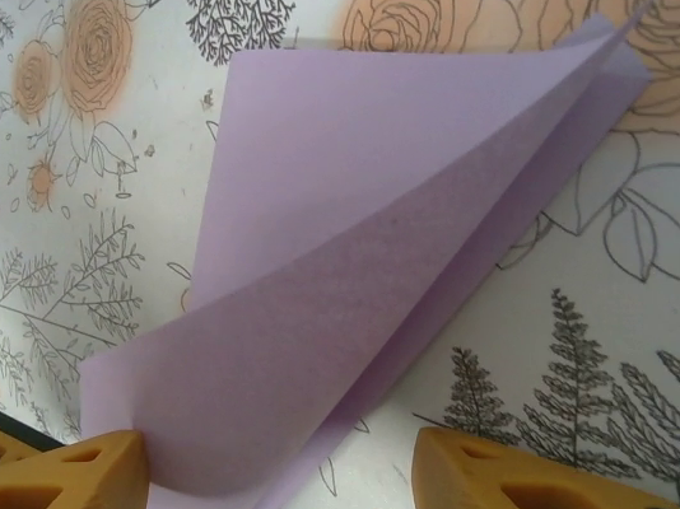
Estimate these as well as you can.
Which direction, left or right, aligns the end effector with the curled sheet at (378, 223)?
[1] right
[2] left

1

